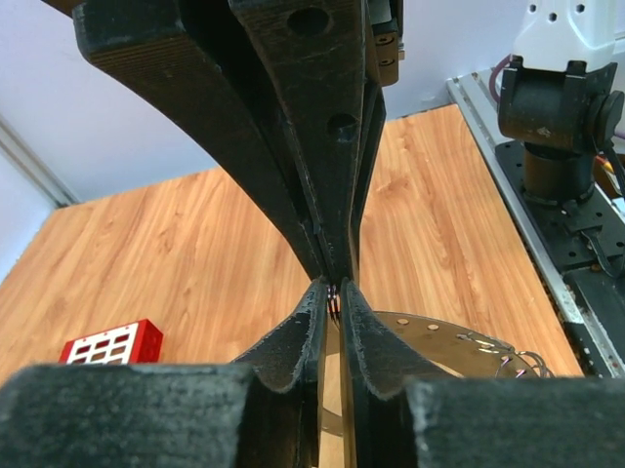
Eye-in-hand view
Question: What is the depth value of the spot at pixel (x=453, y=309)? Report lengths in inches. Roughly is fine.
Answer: 15 in.

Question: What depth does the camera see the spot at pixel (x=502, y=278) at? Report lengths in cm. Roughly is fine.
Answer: 38 cm.

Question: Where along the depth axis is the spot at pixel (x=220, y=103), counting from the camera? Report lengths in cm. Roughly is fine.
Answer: 10 cm.

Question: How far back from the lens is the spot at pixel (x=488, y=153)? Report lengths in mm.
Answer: 503 mm.

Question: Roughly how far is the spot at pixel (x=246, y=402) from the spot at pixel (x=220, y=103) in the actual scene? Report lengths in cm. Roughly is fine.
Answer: 8 cm.

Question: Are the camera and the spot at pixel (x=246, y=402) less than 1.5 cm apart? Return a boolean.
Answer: False

